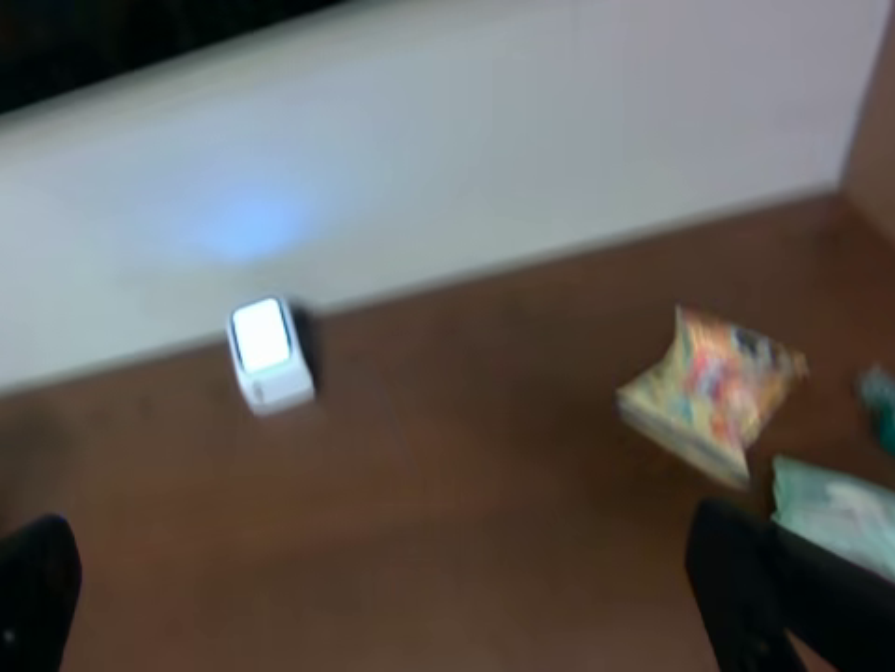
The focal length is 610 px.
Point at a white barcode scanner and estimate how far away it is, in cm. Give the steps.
Pixel: (275, 379)
Edge pixels: (250, 305), (285, 408)
Size in the image = √((285 − 250)² + (408 − 305)²) = 109 px
Physical size ≈ 14.5 cm
Distance from the camera = focal length × physical size / size in the image = 610 × 14.5 / 109 = 81.1 cm
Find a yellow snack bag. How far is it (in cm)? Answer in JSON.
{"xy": [702, 400], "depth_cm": 60.1}
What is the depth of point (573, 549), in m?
0.59
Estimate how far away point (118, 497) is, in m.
0.78
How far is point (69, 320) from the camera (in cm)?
88.9
